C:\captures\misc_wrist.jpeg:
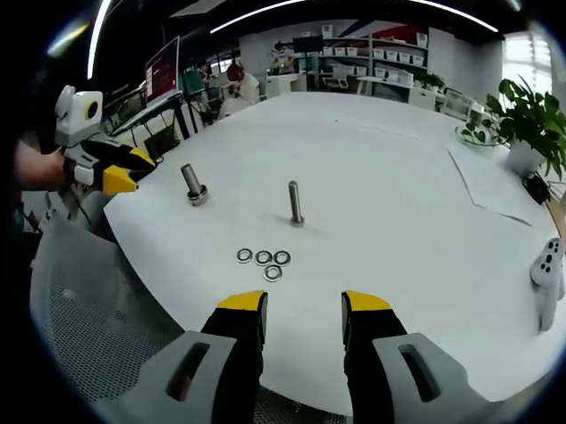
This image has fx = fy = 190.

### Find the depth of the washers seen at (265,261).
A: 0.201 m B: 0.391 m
A

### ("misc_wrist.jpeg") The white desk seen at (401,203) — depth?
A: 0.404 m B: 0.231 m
B

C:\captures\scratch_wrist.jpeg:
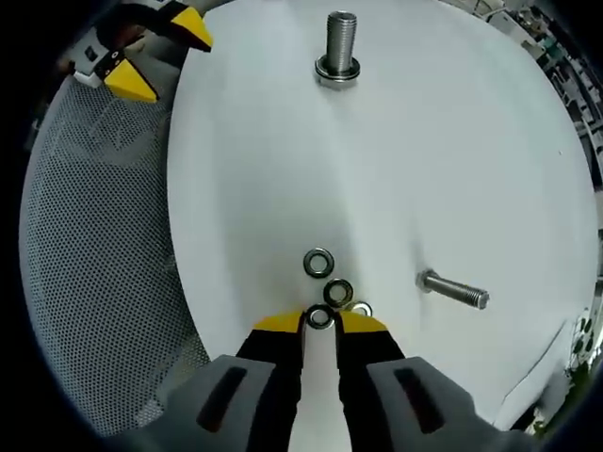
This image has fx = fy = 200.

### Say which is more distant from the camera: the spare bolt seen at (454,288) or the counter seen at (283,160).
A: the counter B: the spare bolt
A

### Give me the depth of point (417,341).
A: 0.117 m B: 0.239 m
A

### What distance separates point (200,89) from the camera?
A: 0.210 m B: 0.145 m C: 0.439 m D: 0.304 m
B

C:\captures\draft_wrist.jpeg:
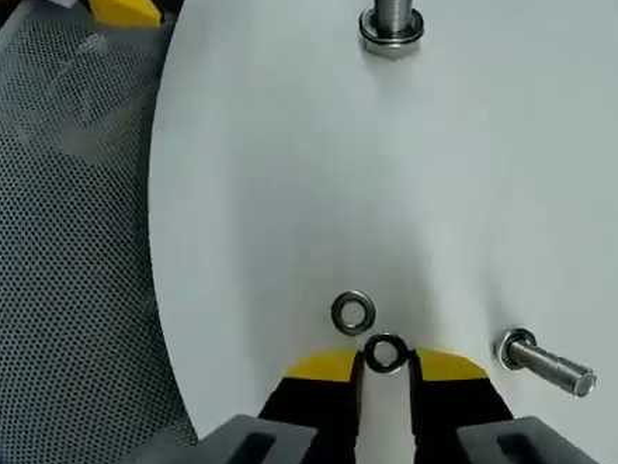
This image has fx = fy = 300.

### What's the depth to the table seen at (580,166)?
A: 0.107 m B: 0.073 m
A

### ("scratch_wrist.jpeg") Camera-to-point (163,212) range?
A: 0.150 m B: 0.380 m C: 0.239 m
A

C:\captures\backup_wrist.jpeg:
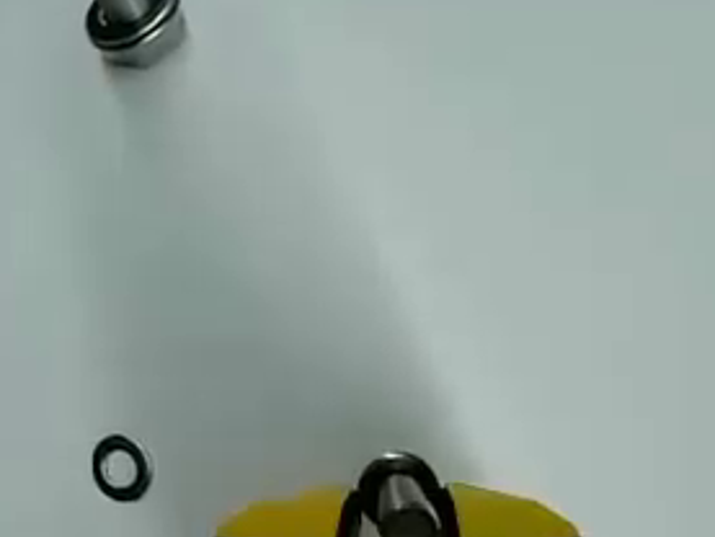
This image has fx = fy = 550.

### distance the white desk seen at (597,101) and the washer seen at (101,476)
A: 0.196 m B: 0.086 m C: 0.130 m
A

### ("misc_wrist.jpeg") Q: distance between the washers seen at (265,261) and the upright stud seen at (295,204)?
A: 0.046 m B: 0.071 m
B

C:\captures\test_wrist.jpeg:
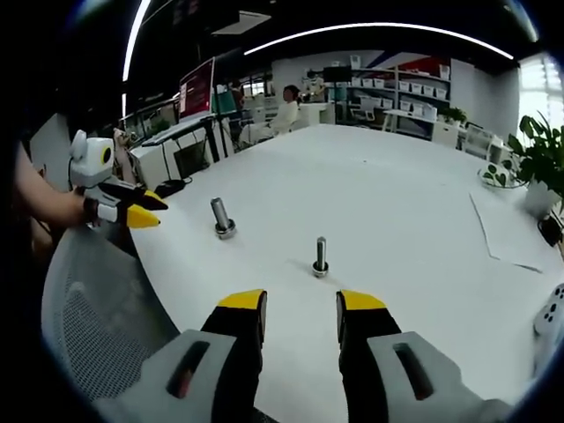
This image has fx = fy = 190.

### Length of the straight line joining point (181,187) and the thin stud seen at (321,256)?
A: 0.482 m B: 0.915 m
A

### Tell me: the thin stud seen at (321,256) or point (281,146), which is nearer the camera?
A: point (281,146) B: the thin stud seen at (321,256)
B

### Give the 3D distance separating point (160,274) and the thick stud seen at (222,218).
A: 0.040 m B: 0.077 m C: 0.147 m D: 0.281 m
C

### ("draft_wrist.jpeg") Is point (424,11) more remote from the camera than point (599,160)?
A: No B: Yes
B

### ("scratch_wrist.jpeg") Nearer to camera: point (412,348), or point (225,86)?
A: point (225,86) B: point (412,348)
B

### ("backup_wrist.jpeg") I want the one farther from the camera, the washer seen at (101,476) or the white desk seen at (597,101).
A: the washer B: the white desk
B

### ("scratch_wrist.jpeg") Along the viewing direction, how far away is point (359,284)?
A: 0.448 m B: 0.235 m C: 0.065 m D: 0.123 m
D

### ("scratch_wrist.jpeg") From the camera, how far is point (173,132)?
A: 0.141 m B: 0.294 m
A

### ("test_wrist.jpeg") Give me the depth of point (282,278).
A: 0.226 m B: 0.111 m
A

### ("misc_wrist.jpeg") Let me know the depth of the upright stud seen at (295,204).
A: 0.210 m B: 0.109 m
A

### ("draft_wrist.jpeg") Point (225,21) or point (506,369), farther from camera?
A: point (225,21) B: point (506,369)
A

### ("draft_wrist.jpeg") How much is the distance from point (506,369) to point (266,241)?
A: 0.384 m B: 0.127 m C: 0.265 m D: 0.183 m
B

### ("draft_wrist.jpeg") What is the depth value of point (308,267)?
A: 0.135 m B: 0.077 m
A

